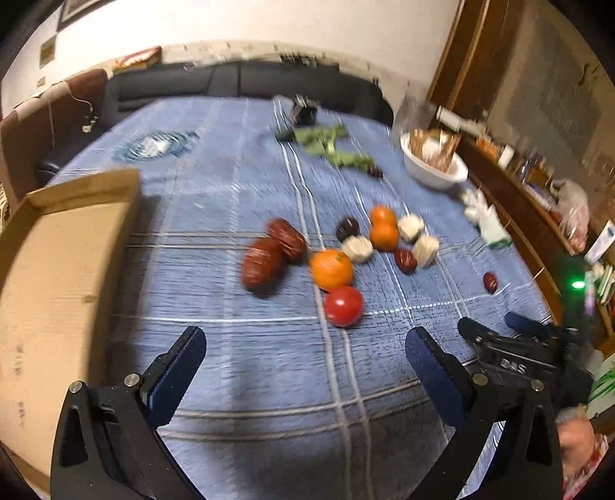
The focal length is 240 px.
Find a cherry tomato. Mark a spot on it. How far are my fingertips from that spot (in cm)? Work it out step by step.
Where the fingertips would meet: pixel (305, 320), depth ≈ 13.1 cm
Cherry tomato: pixel (344, 301), depth ≈ 16.1 cm
Ahead = object depth - fingertip depth = 16.1 - 13.1 = 3.0 cm
Right of the fingertips ≈ 2.7 cm
Down from the fingertips ≈ -0.5 cm
Distance = √(ahead² + right² + down²) = √(3.0² + 2.7² + (-0.5)²) = 4.1 cm
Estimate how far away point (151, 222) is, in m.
0.200
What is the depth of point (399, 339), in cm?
17.6
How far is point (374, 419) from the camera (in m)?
0.128
